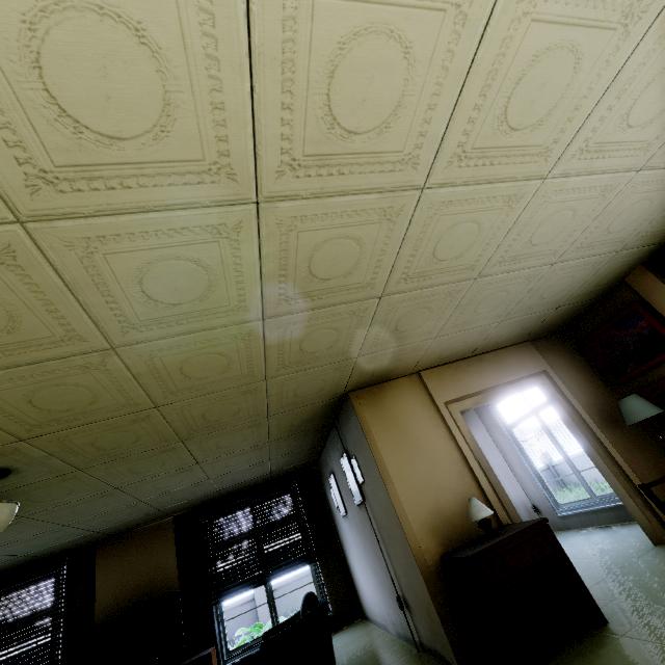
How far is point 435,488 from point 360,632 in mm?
3535

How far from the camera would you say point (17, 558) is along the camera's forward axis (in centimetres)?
532

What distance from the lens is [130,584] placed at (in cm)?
589

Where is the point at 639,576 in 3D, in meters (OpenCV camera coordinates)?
(3.06, 2.43, 3.31)

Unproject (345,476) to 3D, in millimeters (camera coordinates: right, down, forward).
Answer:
(208, 2301, 5316)

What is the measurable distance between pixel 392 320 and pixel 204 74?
2403 millimetres

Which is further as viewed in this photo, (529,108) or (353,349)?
(353,349)

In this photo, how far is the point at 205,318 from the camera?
2275 mm

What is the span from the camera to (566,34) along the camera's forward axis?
5.10ft

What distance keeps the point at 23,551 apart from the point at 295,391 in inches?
208

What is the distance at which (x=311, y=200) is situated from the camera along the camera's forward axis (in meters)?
1.80

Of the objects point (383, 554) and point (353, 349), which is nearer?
point (353, 349)

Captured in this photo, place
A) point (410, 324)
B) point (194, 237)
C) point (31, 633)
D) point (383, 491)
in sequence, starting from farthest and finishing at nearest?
1. point (31, 633)
2. point (383, 491)
3. point (410, 324)
4. point (194, 237)

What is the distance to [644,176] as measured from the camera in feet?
8.87

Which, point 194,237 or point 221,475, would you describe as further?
point 221,475

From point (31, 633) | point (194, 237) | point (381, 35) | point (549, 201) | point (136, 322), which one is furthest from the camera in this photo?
point (31, 633)

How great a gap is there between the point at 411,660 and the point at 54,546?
576cm

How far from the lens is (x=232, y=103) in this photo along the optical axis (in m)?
1.32

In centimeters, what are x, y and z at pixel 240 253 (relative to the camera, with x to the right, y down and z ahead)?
(-53, -46, 193)

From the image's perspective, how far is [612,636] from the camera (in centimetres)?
254

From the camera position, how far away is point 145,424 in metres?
3.20

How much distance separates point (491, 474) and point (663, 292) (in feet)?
10.2

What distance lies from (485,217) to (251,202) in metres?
1.71
